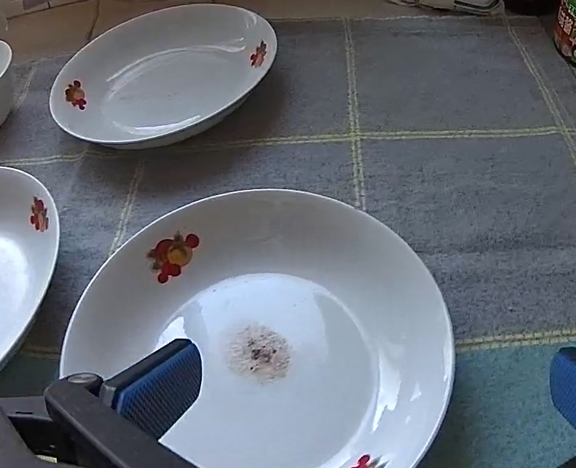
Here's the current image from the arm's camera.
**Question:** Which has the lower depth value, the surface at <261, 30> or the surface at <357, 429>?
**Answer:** The surface at <357, 429>.

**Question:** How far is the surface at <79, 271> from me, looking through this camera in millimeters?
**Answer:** Roughly 311mm.

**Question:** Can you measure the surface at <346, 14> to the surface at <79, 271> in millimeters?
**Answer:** Roughly 321mm.

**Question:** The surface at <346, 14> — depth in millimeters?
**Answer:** Roughly 462mm.

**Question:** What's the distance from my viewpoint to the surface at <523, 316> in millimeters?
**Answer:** Roughly 254mm.

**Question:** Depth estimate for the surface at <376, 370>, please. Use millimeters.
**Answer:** Roughly 240mm.

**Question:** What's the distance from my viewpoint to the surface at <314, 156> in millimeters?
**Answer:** Roughly 346mm.

